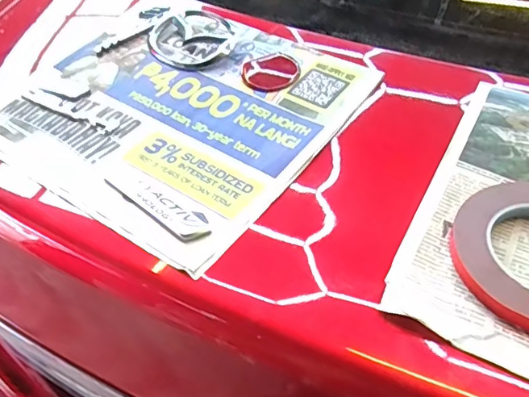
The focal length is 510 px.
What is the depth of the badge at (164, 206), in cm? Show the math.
Edge pixels: (107, 175), (206, 235)
Actual span ≈ 9.1 cm
Apparent span = √((206 - 107)² + (235 - 175)²) = 116 px
Depth = focal length × actual span / apparent span = 510 × 9.1 / 116 = 40.0 cm
